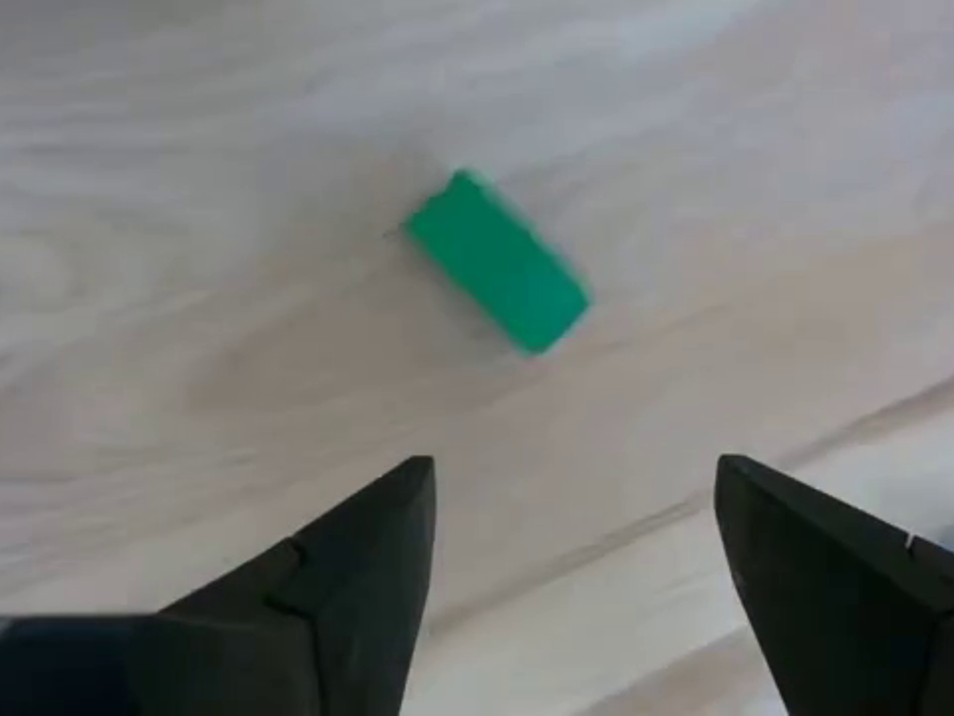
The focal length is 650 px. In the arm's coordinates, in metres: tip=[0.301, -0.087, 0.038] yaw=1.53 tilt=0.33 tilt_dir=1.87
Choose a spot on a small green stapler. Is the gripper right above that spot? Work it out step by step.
Small green stapler: pixel (493, 289)
Spot straight below the gripper: (498, 402)
Offset right in the picture ~ -0.002 m
Offset up in the picture ~ 0.027 m
Picture right, in the arm's axes = (cos(yaw), sin(yaw)) = (cos(1.53), sin(1.53)) = (0.041, 0.999)
Picture up, in the arm's axes = (-sin(yaw), cos(yaw)) = (-0.999, 0.041)
Move = offset right * picture right + offset up * picture up = -0.002 * (0.041, 0.999) + 0.027 * (-0.999, 0.041) = (-0.027, -0.001) m
Target = tip + move = (0.301, -0.087) + (-0.027, -0.001) = (0.274, -0.088) m
Distance to move = sqrt((-0.027)**2 + (-0.001)**2) = 0.027 m
Lined up (within 0.02 m)? 0.027 >= 0.02, so no
